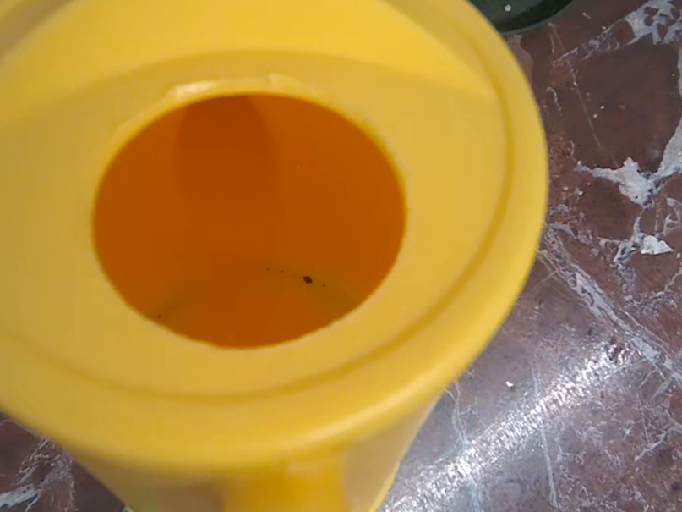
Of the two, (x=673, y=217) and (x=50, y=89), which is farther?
(x=673, y=217)

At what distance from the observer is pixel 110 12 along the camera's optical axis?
0.079m

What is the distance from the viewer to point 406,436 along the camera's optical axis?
0.245ft

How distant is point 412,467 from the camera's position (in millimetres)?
290

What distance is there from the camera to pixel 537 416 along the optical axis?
11.74 inches

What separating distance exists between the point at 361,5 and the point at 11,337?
6.4cm

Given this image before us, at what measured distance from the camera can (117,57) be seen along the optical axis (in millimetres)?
79

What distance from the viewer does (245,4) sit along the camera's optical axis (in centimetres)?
8.4

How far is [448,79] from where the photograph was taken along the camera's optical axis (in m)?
0.085

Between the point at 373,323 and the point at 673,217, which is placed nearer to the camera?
the point at 373,323

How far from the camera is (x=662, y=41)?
31.2 centimetres

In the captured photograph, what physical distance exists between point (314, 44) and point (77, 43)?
3.3cm

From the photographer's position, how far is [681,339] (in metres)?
0.309

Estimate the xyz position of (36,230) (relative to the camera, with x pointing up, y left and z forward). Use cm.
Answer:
(0.3, 3.7, 6.8)

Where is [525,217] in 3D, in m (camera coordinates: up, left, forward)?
(0.005, -0.024, 0.076)

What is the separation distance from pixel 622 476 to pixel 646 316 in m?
0.079

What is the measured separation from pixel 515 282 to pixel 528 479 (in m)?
0.259

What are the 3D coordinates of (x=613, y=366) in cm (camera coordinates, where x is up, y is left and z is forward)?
(-5.4, -14.2, 30.4)

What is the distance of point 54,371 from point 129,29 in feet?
0.152

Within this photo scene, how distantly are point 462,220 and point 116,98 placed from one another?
50 mm

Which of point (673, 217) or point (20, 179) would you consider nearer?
point (20, 179)
